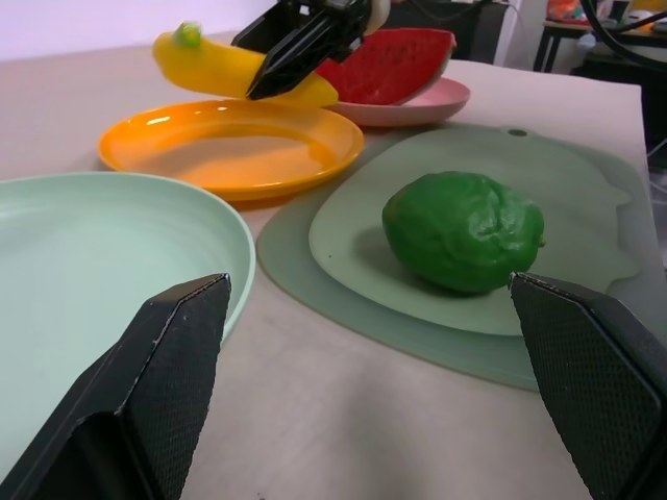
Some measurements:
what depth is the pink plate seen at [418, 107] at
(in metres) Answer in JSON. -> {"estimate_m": 0.366}
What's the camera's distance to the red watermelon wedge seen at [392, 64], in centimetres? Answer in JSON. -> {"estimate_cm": 40.6}
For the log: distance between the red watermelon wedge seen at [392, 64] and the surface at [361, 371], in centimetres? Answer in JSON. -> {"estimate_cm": 34.5}
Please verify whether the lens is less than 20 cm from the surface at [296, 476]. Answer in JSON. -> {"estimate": true}
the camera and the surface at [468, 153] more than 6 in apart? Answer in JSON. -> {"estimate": true}
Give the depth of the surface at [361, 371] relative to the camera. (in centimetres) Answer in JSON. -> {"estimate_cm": 15.7}
